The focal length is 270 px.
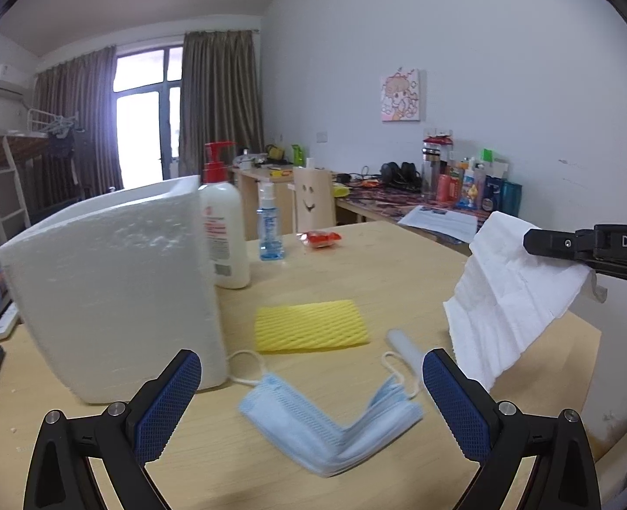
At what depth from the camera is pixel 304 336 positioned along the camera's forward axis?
0.248 m

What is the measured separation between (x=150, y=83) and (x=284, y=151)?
7.261ft

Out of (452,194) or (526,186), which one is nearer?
(526,186)

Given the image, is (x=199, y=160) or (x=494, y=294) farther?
(x=199, y=160)

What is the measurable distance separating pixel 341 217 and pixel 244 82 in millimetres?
3116

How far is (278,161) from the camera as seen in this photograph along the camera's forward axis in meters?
2.689

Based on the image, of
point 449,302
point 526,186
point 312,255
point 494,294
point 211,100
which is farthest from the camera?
point 211,100

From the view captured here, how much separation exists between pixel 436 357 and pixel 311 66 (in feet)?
8.262

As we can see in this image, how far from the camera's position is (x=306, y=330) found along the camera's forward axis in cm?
25.4

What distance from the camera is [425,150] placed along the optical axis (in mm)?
973

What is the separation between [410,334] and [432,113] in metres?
1.229

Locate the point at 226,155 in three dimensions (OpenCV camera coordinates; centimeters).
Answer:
(-113.0, -131.4, 323.9)

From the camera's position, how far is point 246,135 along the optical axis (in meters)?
3.263

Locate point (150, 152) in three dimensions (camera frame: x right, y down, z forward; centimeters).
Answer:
(-215.4, -139.5, 290.8)

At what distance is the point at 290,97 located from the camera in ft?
7.891

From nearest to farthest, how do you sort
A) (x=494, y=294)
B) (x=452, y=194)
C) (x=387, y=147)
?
(x=494, y=294), (x=452, y=194), (x=387, y=147)

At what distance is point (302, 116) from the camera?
2282mm

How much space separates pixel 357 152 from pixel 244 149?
7.028ft

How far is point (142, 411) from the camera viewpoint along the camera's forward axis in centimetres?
5.8

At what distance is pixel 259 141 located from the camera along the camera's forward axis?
10.986 feet

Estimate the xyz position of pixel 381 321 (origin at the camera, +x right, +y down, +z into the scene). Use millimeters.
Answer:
(78, 76, 295)

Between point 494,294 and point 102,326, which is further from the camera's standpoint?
point 494,294

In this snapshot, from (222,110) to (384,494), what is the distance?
3749 mm
